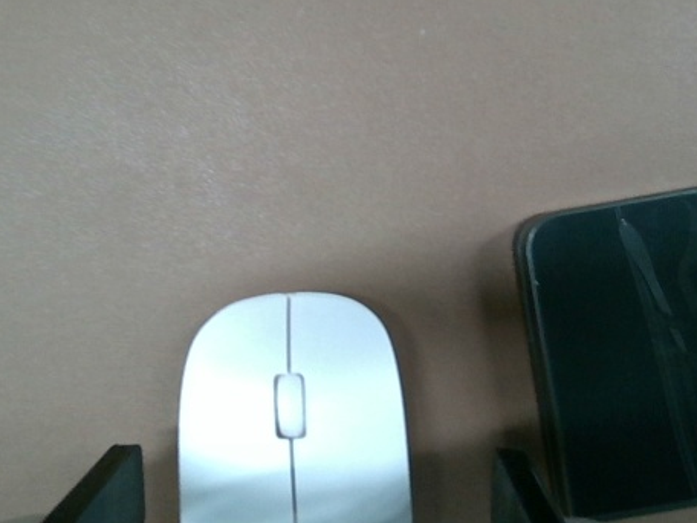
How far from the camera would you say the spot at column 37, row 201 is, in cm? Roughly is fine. about 17 centimeters
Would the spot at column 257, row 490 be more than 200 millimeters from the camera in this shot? no
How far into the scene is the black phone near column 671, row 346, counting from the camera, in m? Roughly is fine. about 0.15 meters
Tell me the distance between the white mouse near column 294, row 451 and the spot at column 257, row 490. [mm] about 12 millimeters
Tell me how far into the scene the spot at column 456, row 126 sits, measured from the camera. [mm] about 166 millimeters
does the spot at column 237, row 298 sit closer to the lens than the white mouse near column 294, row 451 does no
